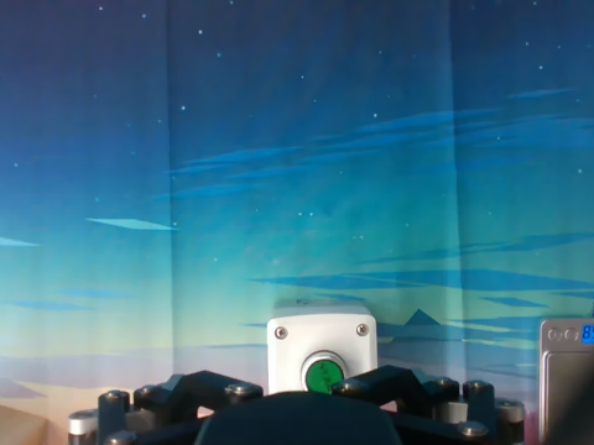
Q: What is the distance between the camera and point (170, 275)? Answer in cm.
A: roughly 41.4 centimetres
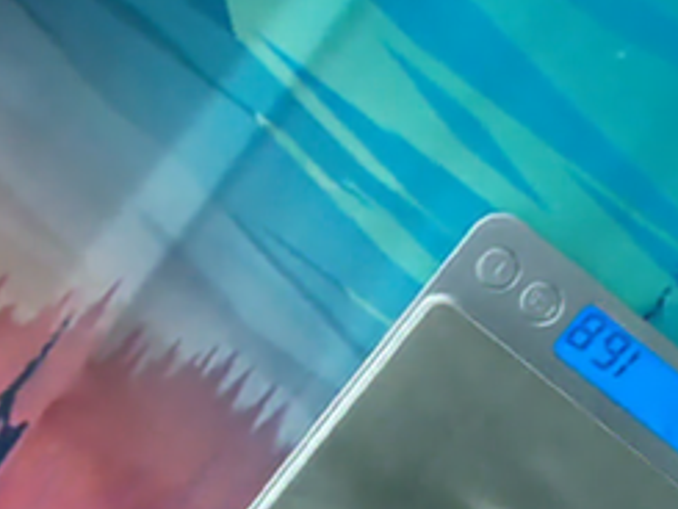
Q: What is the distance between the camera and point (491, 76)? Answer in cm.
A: roughly 28.5 centimetres
